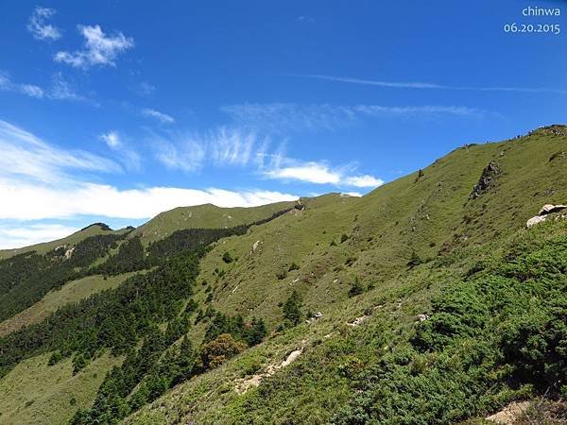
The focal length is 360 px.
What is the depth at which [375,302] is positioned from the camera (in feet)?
114

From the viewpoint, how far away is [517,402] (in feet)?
41.2

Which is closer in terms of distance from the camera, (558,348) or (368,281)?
(558,348)

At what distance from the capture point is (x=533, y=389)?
496 inches

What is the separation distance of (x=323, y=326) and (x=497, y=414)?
24.1m

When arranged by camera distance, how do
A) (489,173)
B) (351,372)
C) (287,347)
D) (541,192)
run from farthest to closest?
1. (489,173)
2. (541,192)
3. (287,347)
4. (351,372)

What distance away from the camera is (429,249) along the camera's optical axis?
68688mm

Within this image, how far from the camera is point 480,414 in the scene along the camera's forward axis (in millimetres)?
13258

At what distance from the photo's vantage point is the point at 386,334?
23.8m

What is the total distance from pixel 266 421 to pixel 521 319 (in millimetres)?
15007

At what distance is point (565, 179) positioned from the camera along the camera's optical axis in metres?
52.6

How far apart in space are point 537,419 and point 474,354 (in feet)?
17.4

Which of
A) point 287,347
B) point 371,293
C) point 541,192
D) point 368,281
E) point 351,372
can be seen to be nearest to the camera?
point 351,372

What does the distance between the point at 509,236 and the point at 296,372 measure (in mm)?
27021

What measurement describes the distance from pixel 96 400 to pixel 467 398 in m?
77.2

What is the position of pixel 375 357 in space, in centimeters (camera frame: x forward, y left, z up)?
(2192, -568, -894)

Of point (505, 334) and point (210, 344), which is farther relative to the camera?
point (210, 344)

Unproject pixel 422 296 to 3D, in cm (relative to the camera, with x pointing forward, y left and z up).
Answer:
(2888, -1131, -679)

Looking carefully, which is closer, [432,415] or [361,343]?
[432,415]

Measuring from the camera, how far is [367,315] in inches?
1283

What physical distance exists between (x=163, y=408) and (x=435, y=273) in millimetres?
31370

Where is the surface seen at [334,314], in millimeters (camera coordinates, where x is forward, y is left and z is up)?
(40062, -5693, -11546)

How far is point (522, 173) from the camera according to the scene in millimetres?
70375
